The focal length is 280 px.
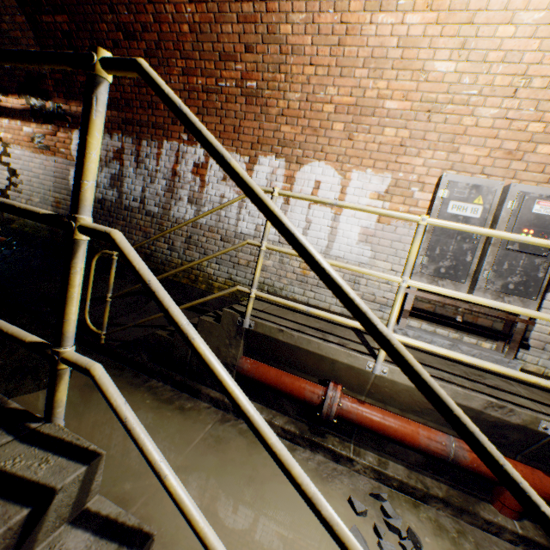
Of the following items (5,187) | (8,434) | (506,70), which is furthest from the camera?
(5,187)

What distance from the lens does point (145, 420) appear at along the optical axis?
241 centimetres

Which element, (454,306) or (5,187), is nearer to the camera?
(454,306)

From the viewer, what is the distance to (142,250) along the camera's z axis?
4.77 m

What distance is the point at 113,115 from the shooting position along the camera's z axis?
464cm

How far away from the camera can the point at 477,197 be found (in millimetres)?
2943

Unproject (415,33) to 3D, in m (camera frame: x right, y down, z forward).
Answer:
(1.43, -2.45, 2.79)

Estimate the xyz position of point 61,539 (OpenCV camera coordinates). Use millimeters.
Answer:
(-628, 777, 809)

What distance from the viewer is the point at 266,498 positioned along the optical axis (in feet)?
6.47

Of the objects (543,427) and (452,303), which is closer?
(543,427)

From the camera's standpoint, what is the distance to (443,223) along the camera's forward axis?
2105 millimetres

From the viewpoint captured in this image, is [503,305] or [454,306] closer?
[503,305]

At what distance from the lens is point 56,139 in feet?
17.0

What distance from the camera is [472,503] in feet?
7.20

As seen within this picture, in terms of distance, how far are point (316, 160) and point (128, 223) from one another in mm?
3385

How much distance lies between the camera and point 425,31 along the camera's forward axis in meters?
2.75

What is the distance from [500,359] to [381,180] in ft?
7.99

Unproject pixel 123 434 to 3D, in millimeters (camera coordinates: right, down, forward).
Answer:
(-1223, 1285, 2217)

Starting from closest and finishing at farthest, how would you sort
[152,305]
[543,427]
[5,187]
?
1. [543,427]
2. [152,305]
3. [5,187]

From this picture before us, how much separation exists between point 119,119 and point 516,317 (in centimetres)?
624

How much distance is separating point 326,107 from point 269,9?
1195mm

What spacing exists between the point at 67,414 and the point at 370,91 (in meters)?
4.45

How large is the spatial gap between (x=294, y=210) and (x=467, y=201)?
2023mm
